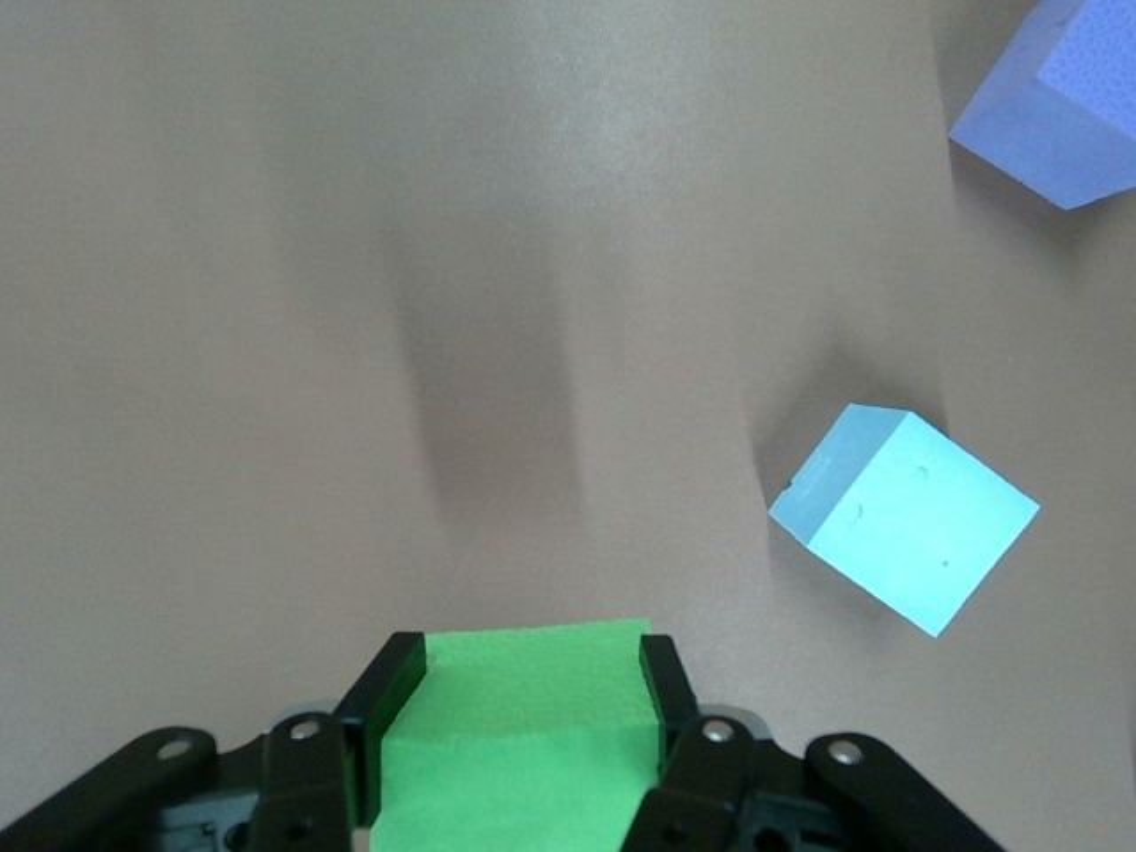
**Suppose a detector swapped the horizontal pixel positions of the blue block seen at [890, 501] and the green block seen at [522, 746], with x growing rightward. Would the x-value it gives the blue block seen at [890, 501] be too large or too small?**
too small

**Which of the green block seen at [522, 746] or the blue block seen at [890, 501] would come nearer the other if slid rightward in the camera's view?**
the green block

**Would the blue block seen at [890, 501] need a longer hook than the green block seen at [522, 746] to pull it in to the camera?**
yes

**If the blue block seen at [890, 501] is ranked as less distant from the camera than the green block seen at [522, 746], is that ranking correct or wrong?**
wrong

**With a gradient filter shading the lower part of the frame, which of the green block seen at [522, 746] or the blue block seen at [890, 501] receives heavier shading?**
the green block

